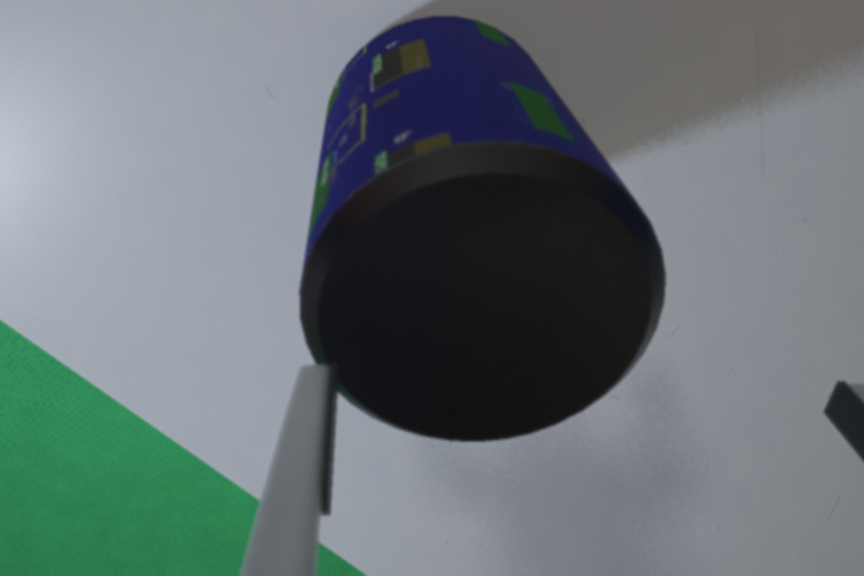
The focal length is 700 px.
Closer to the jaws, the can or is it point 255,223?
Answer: the can
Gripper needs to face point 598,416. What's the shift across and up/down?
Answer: right by 6.6 cm; down by 13.6 cm
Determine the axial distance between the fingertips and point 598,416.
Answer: 14.1 cm
